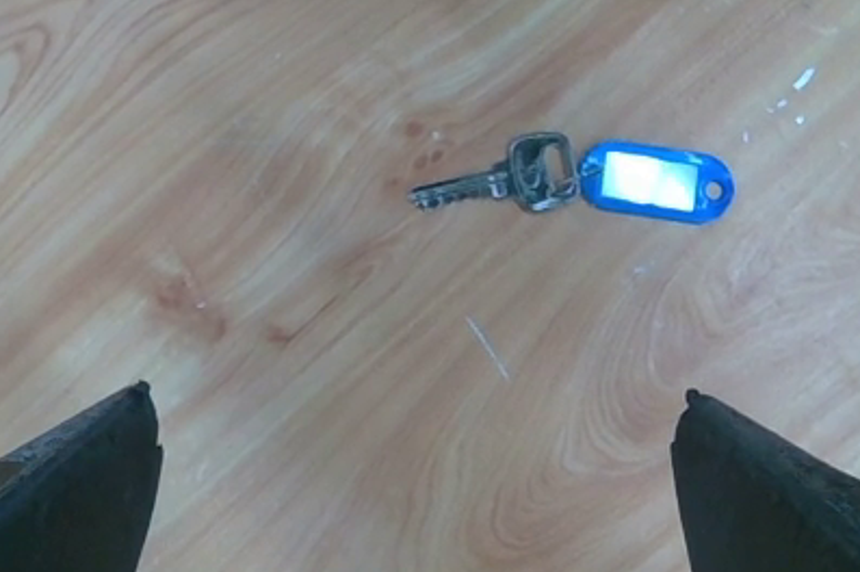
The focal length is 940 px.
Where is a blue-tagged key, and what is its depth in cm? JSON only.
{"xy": [666, 183], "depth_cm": 29.5}
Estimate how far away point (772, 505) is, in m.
0.11
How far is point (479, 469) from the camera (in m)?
0.30
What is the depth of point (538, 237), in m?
0.30
